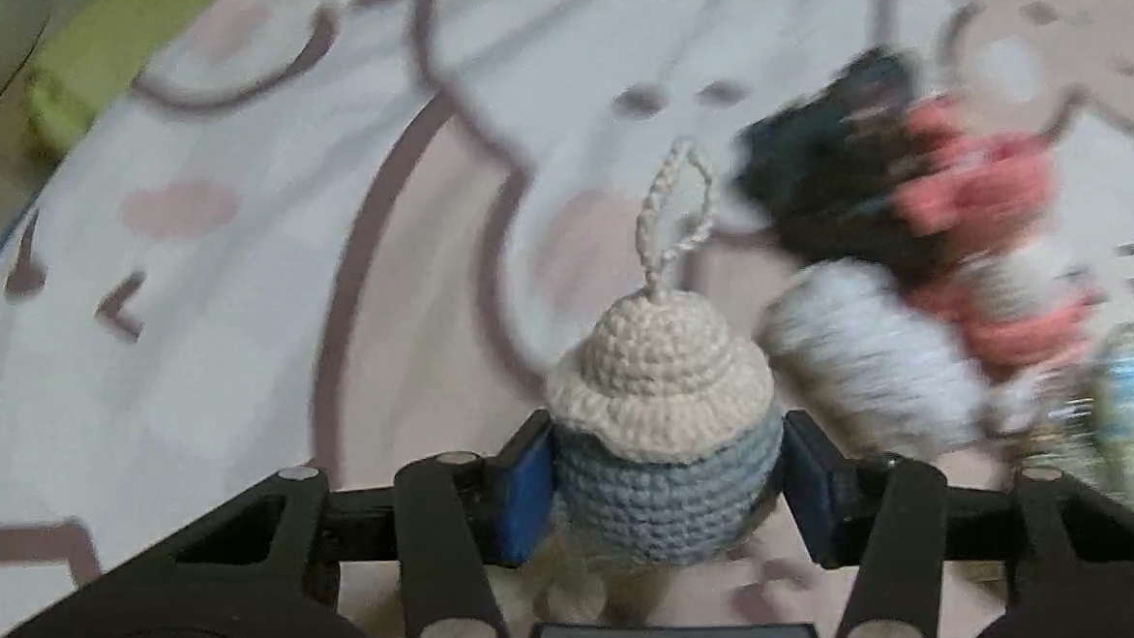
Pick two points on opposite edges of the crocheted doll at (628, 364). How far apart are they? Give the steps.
Physical span: about 3.8 cm
Opposite edges: (546, 383), (745, 338)
Span in the image = sqrt((745 - 546)^2 + (383 - 338)^2) = 204 px
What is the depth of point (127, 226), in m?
0.214
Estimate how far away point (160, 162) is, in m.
0.232
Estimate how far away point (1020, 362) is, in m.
0.274
